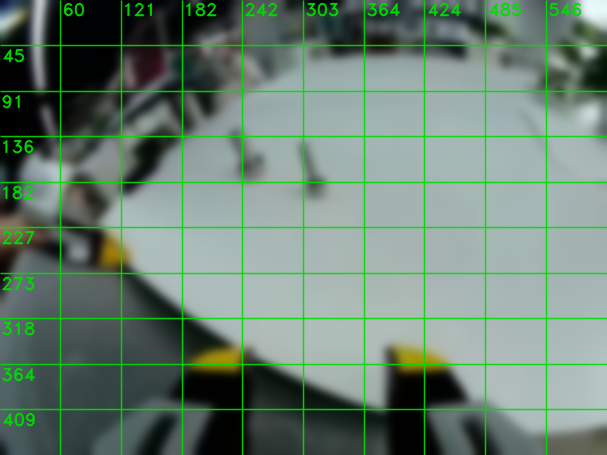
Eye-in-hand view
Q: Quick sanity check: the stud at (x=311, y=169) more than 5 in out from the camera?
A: yes
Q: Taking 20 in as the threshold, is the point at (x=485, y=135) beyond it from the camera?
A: no
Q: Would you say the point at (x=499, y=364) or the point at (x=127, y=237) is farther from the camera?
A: The point at (x=127, y=237), by depth.
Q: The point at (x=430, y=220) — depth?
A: 7.8 in.
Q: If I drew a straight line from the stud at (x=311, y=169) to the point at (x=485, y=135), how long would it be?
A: I get 10.8 in.
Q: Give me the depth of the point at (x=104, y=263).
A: Somewhere near 10.2 in.
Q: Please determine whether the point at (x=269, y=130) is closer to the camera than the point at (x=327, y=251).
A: no
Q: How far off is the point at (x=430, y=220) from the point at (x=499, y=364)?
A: About 5.3 in.
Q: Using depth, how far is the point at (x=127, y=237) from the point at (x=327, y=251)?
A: Looks like 13.2 in.
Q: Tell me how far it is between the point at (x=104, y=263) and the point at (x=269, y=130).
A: Roughly 14.2 in.
